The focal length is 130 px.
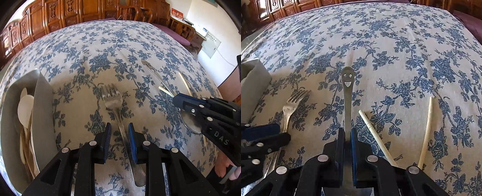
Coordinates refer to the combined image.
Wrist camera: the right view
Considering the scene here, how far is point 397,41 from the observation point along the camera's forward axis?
0.261 m

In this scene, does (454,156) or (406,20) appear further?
(406,20)

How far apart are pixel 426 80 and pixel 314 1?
4.491ft

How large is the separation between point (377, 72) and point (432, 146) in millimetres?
136

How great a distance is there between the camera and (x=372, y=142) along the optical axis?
14.4 centimetres

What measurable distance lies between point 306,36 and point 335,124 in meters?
0.312

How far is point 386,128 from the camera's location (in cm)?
15.1

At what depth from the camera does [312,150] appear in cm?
14.3

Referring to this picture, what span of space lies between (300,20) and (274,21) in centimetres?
115.0

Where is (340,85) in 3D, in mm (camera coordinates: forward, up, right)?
(201, 19, -31)

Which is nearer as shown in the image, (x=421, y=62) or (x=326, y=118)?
(x=326, y=118)

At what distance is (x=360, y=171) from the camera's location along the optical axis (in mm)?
71

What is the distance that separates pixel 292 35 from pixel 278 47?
0.223 feet

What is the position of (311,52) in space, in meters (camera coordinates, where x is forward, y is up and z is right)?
(0.273, 0.104, -0.111)

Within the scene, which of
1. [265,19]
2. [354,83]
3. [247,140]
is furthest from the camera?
[265,19]

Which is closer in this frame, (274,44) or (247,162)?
(247,162)

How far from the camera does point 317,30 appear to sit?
35.8 cm

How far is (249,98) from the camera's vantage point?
7.01 inches

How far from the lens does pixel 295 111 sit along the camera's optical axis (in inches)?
7.13

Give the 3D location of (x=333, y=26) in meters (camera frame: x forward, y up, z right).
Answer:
(0.350, 0.213, -0.079)

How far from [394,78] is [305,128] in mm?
147

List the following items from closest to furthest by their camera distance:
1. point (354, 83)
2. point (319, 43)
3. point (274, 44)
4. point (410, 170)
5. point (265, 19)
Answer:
point (410, 170), point (354, 83), point (319, 43), point (274, 44), point (265, 19)

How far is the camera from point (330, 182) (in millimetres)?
63
